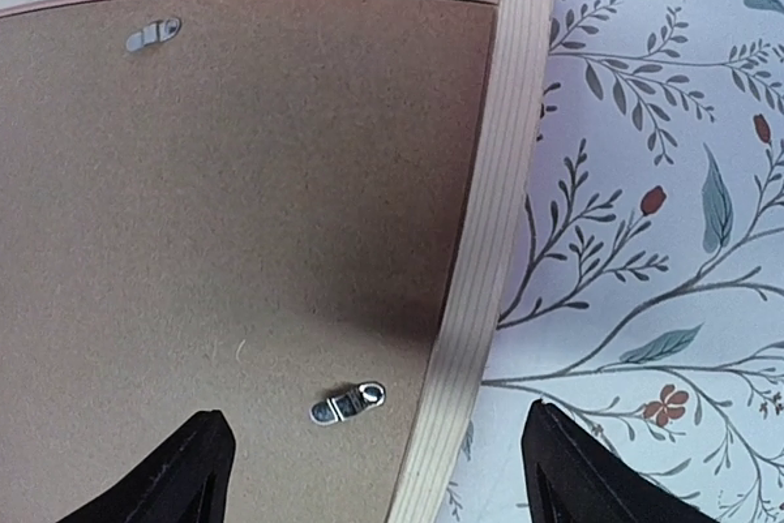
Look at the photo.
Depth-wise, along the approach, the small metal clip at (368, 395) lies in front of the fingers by 2.8 cm.
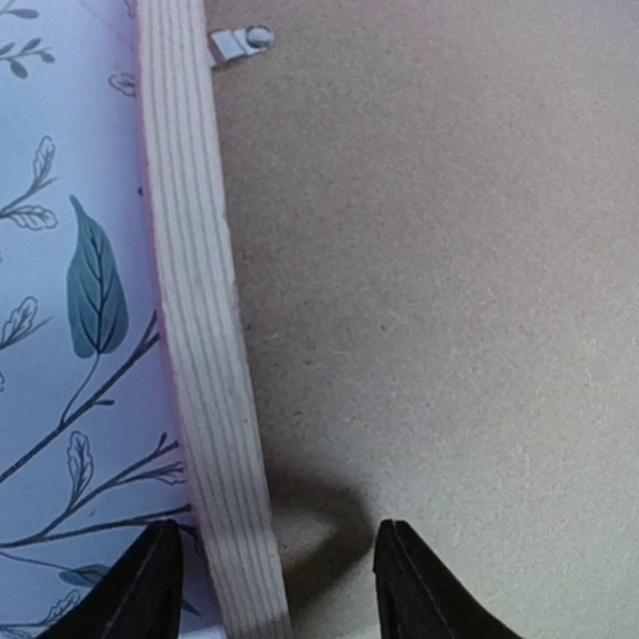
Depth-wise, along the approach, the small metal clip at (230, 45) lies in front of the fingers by 4.6 cm.
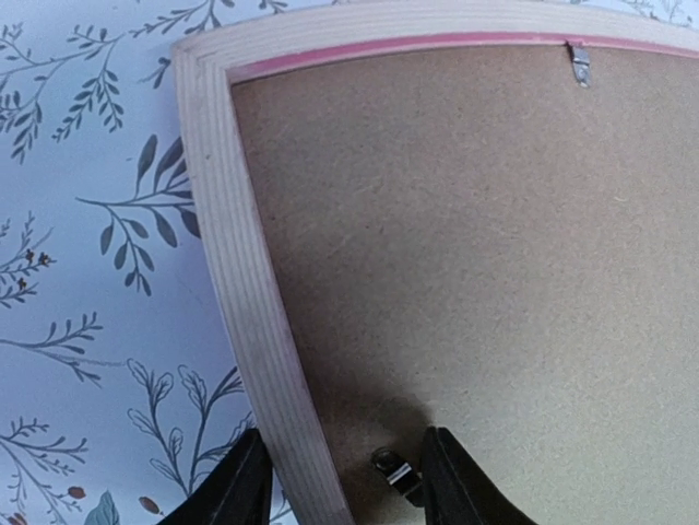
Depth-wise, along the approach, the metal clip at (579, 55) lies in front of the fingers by 7.2 cm.
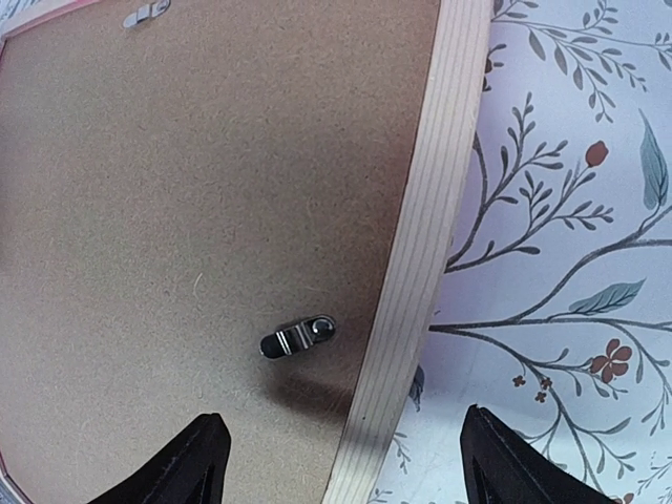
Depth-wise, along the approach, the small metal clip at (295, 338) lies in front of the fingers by 2.5 cm.
